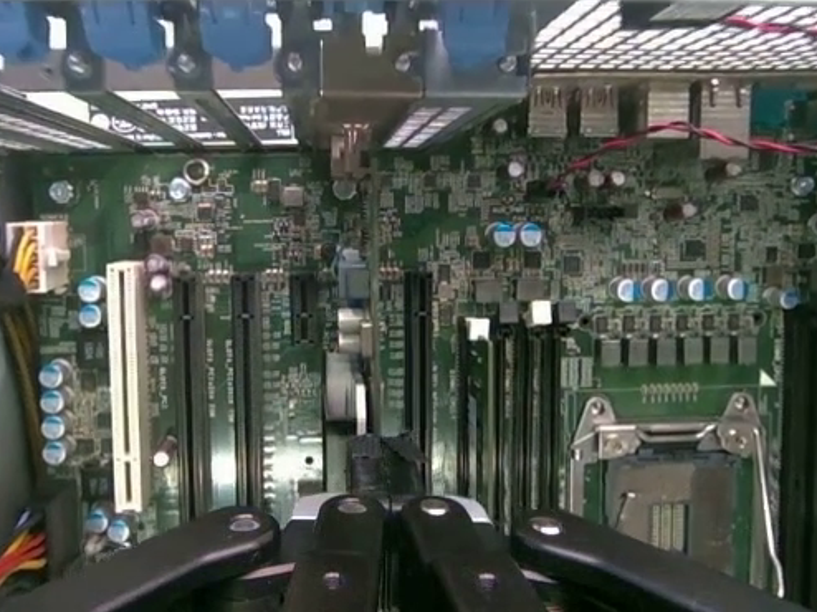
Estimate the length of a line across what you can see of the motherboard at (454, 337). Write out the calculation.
Physical size ≈ 27.5 cm
Edges: (40, 320), (785, 352)
Size in pixels = √((785 − 40)² + (352 − 320)²) = 746 px
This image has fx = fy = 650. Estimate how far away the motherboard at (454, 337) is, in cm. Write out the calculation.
Distance from the camera = focal length × physical size / size in pixels = 650 × 27.5 / 746 = 24.0 cm
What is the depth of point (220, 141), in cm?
21.7
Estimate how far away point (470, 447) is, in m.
0.237
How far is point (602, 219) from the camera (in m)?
0.234
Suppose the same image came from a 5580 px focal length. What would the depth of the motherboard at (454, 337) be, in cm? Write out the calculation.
Distance from the camera = focal length × physical size / size in pixels = 5580 × 27.5 / 746 = 205.7 cm
